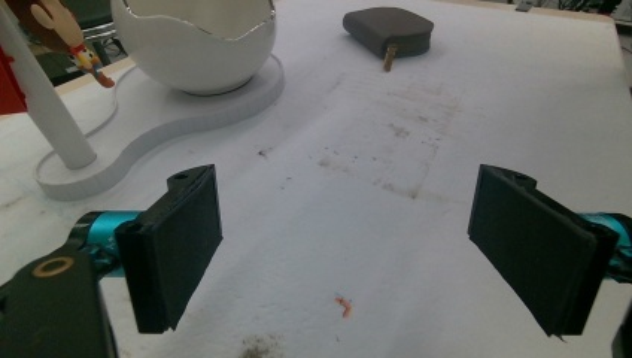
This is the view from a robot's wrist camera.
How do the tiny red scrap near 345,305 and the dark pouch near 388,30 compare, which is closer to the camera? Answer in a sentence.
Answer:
That's the tiny red scrap.
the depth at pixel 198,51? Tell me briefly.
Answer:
Estimated at 24.7 cm.
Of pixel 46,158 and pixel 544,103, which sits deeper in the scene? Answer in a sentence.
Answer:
My answer is pixel 544,103.
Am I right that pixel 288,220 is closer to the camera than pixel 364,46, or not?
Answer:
yep
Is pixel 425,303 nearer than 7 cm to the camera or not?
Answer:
nope
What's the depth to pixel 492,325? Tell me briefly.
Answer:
15.4 cm from the camera.
